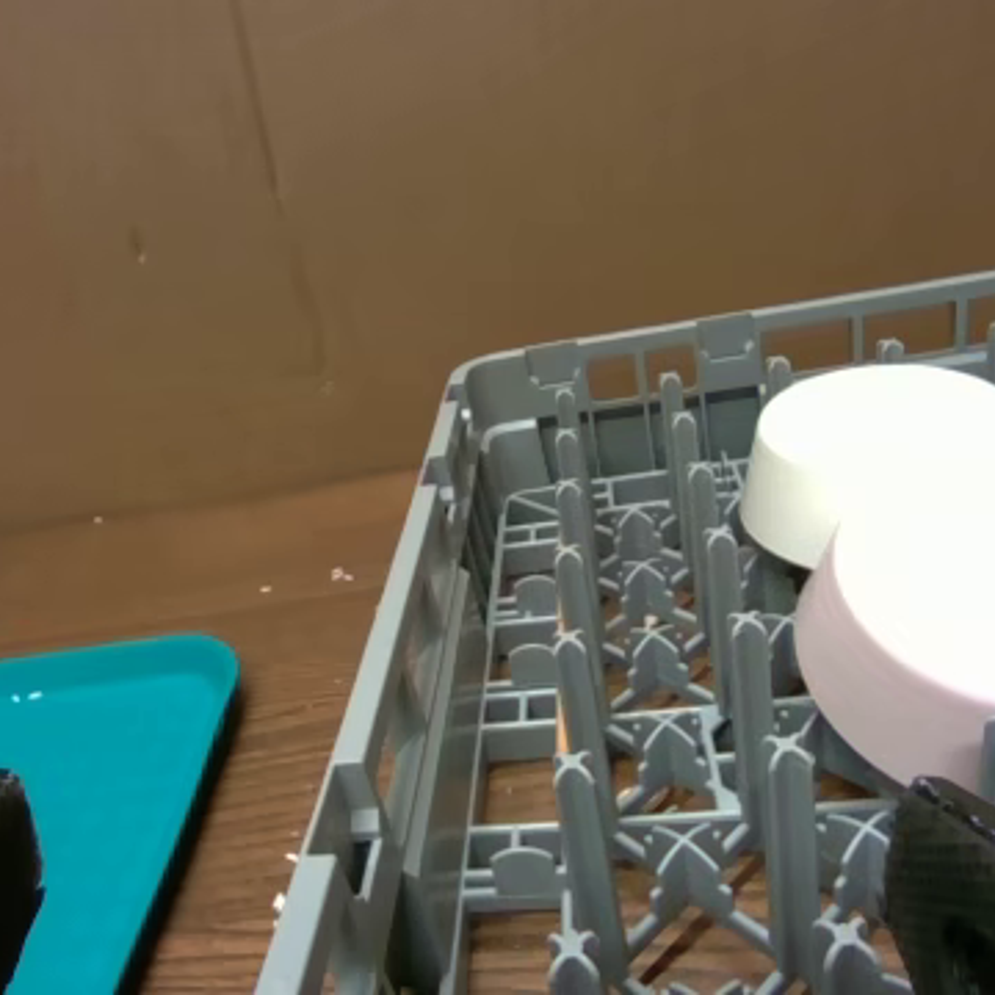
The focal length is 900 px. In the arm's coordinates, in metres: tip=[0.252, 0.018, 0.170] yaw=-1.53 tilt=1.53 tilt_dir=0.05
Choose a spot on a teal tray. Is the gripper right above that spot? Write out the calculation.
Teal tray: pixel (95, 719)
Going straight down, the gripper lands: below the picture
Error right in the picture: about -0.224 m
Error up in the picture: about 0.275 m
Picture right, in the arm's axes = (cos(yaw), sin(yaw)) = (cos(-1.53), sin(-1.53)) = (0.041, -0.999)
Picture up, in the arm's axes = (-sin(yaw), cos(yaw)) = (0.999, 0.041)
Move = error right * picture right + error up * picture up = -0.224 * (0.041, -0.999) + 0.275 * (0.999, 0.041) = (0.266, 0.235) m
Target = tip + move = (0.252, 0.018) + (0.266, 0.235) = (0.518, 0.253) m
Distance to move = sqrt(0.266^2 + 0.235^2) = 0.355 m
Lined up (within 0.02 m)? 0.355 >= 0.02, so no
